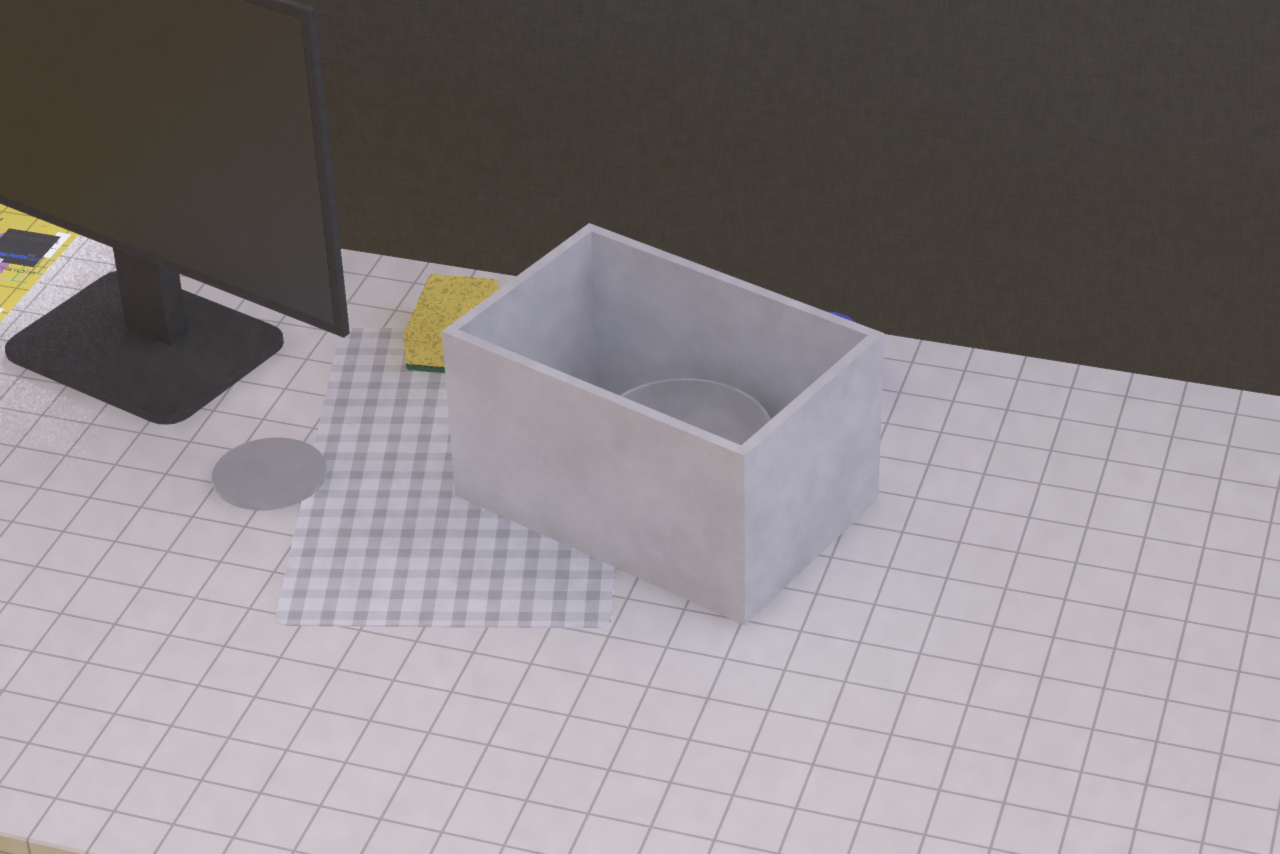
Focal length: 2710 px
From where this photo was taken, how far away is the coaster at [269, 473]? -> Approx. 2.34 m
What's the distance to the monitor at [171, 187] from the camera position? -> Approx. 2.35 m
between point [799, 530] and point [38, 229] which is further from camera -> Point [38, 229]
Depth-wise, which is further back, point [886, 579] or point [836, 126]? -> Point [836, 126]
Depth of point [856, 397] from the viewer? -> Approx. 2.19 m
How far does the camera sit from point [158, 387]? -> Approx. 2.44 m
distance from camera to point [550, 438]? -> Approx. 2.20 m
